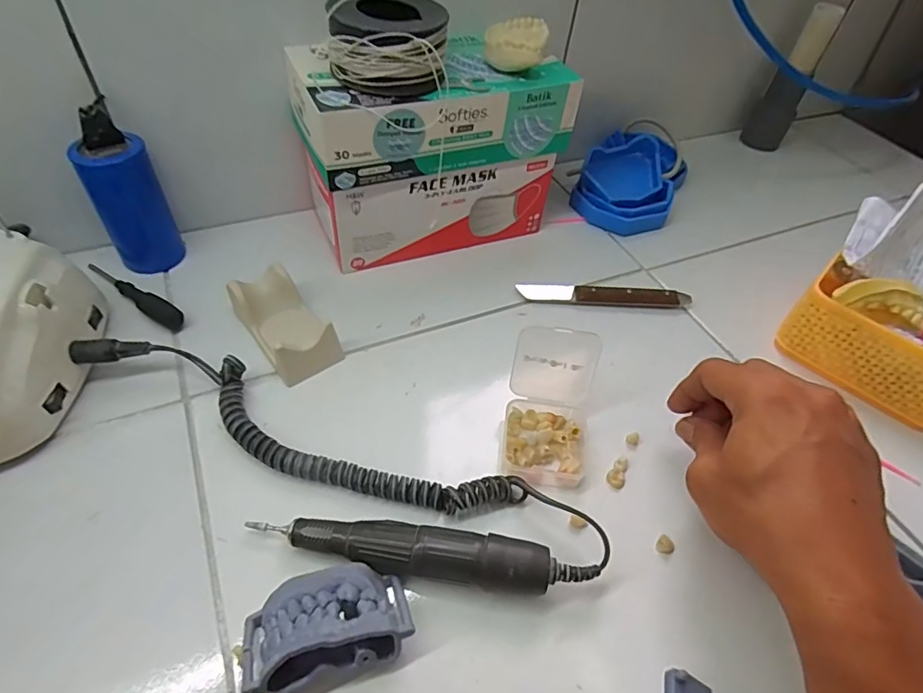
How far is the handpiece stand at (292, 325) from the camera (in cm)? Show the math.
Edge pixels: (234, 280), (306, 380)
True size ≈ 9.3 cm
Size in pixels = sqrt((306 - 234)^2 + (380 - 280)^2) = 123 px
Focal length ≈ 520 px
Depth = focal length * true size / size in pixels = 520 * 9.3 / 123 = 39.3 cm
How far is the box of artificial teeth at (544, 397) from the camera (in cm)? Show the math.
Edge pixels: (561, 328), (539, 485)
True size ≈ 10.5 cm
Size in pixels = sqrt((561 - 539)^2 + (485 - 328)^2) = 159 px
Depth = focal length * true size / size in pixels = 520 * 10.5 / 159 = 34.3 cm
